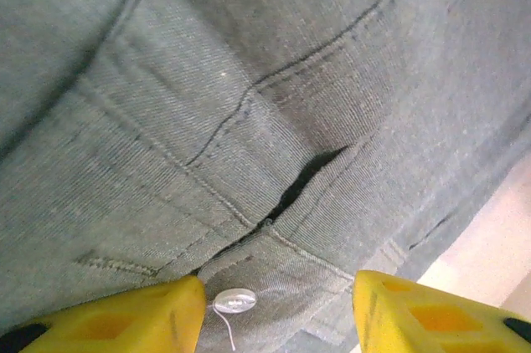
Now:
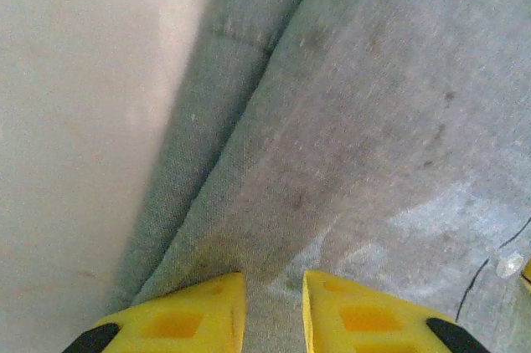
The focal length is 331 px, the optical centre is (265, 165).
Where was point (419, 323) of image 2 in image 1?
on the gripper
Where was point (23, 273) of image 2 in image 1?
out of view
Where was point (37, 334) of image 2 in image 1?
out of view
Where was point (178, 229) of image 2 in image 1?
moved
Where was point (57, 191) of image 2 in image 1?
out of view
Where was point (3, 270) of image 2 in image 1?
out of view
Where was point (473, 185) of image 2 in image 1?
out of view
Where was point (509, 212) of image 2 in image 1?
out of view
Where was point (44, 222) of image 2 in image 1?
out of view
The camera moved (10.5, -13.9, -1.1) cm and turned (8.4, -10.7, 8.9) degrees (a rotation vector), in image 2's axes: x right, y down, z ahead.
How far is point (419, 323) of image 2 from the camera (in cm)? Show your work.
Match in image 1: it moves with the camera, so can't triangulate
Estimated depth ≈ 6.2 cm
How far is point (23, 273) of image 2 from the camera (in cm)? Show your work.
Match in image 1: out of view, so can't triangulate
Estimated depth ≈ 6.3 cm
